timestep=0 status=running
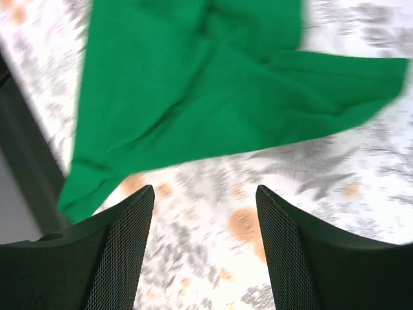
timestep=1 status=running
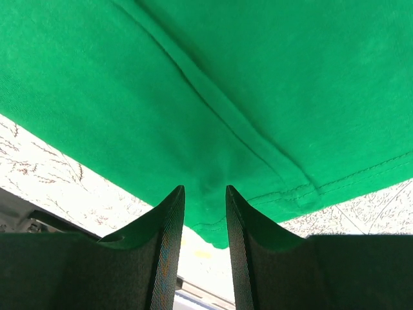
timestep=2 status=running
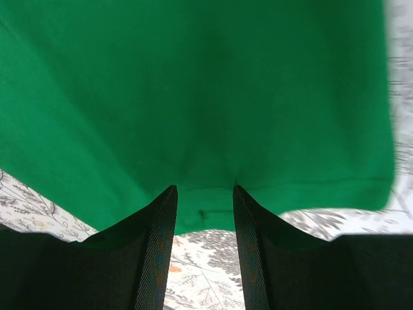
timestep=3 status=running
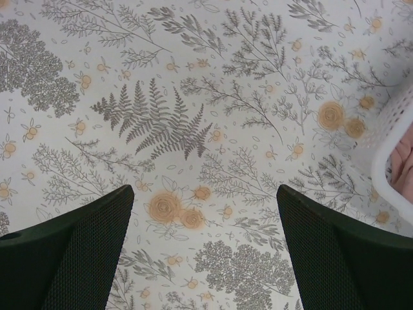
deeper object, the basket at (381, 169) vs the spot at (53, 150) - The spot at (53, 150).
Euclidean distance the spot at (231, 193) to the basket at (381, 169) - 17.8 centimetres.
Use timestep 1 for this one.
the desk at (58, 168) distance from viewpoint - 18.4 centimetres.
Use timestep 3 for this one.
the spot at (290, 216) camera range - 12.6 centimetres.
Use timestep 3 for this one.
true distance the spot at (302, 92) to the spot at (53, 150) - 34.2 centimetres.
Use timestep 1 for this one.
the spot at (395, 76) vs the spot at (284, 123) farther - The spot at (284, 123).
